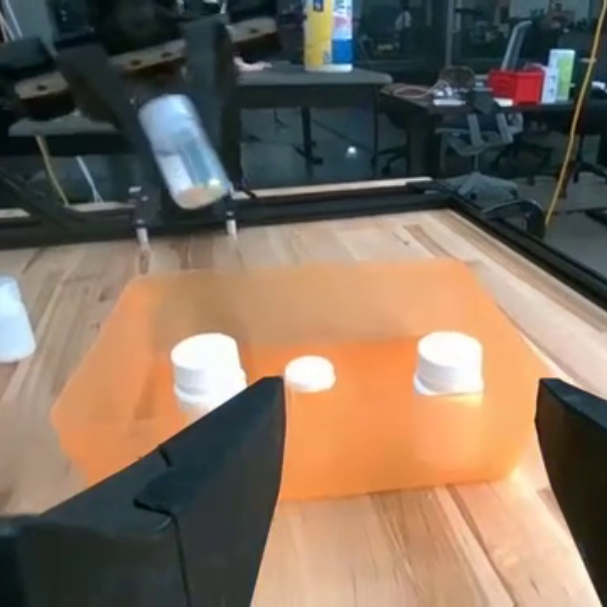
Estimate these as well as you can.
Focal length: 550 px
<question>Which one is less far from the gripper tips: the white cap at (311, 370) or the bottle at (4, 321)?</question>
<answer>the white cap</answer>
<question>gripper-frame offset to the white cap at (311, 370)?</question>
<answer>1.6 inches to the left / 3.1 inches down / 6.6 inches forward</answer>
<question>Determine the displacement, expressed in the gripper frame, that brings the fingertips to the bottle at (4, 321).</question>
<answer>11.3 inches to the left / 4.0 inches down / 11.3 inches forward</answer>
